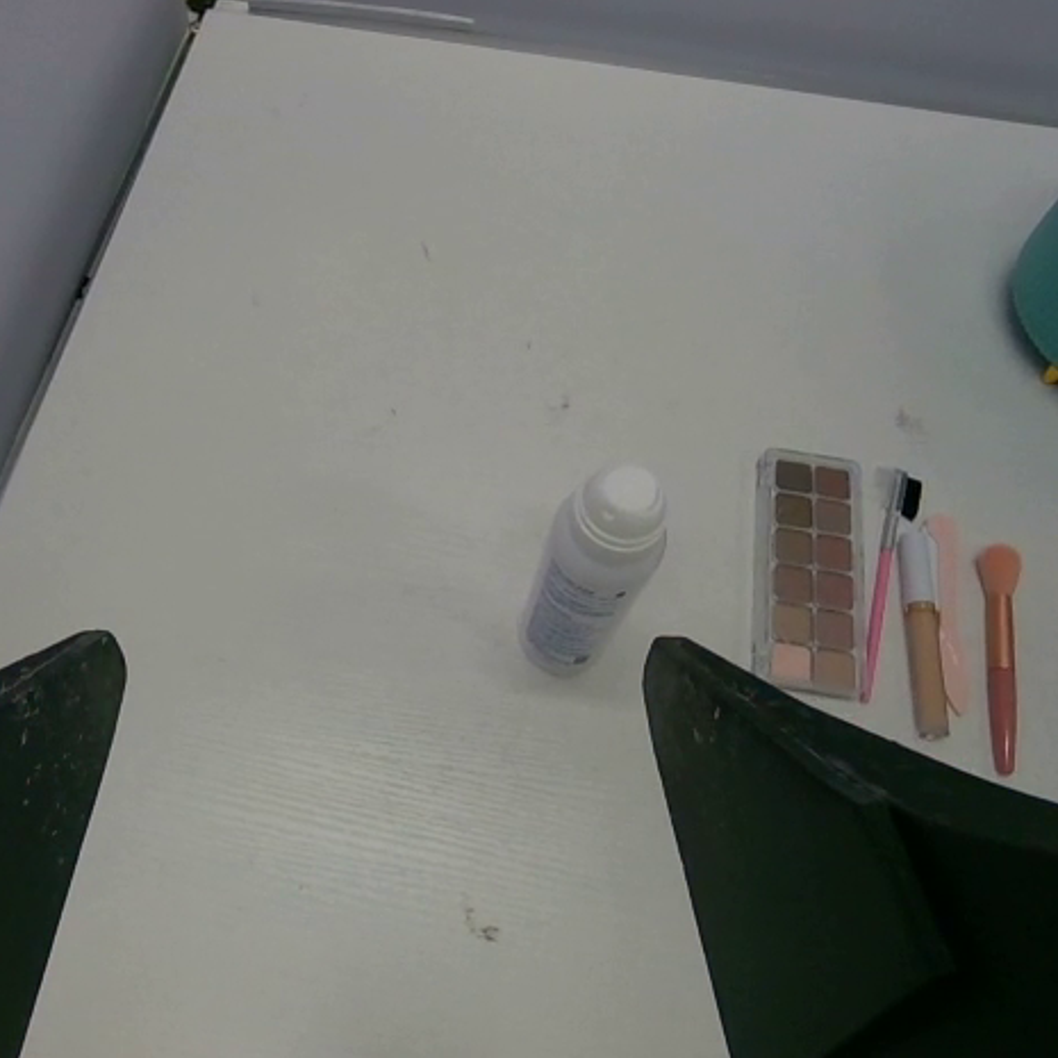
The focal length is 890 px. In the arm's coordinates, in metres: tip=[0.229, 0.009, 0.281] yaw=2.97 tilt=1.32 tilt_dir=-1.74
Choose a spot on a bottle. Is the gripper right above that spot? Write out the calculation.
Bottle: at (597, 569)
Spot straight below the gripper: (400, 845)
Error right in the image ≈ 0.070 m
Error up in the image ≈ 0.078 m
Image right, in the arm's axes = (cos(yaw), sin(yaw)) = (cos(2.97), sin(2.97)) = (-0.985, 0.171)
Image up, in the arm's axes = (-sin(yaw), cos(yaw)) = (-0.171, -0.985)
Move = error right * image right + error up * image up = 0.070 * (-0.985, 0.171) + 0.078 * (-0.171, -0.985) = (-0.082, -0.065) m
New position = tip + move = (0.229, 0.009) + (-0.082, -0.065) = (0.147, -0.056) m
Length of the move = sqrt((-0.082)^2 + (-0.065)^2) = 0.105 m
Lined up (within 0.02 m)? 0.105 >= 0.02, so no
